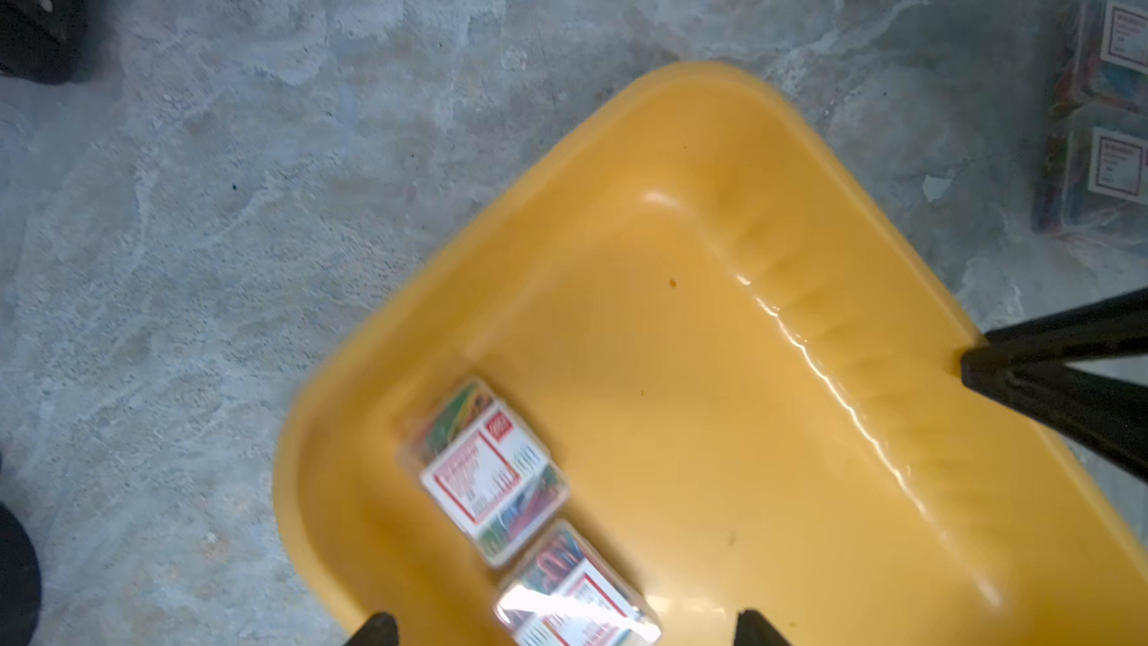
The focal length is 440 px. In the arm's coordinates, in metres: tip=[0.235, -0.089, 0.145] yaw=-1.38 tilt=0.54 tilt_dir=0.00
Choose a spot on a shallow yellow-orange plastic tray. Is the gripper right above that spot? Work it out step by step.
Shallow yellow-orange plastic tray: pixel (684, 294)
Where the gripper would land: (537, 508)
Offset right in the image ≈ 0.081 m
Offset up in the image ≈ 0.101 m
Image right, in the arm's axes = (cos(yaw), sin(yaw)) = (cos(-1.38), sin(-1.38)) = (0.190, -0.982)
Image up, in the arm's axes = (-sin(yaw), cos(yaw)) = (0.982, 0.190)
Move = offset right * image right + offset up * image up = 0.081 * (0.190, -0.982) + 0.101 * (0.982, 0.190) = (0.115, -0.060) m
New position = tip + move = (0.235, -0.089) + (0.115, -0.060) = (0.350, -0.149) m
Distance to move = sqrt(0.115^2 + (-0.060)^2) = 0.130 m
Lined up (within 0.02 m)? 0.130 >= 0.02, so no
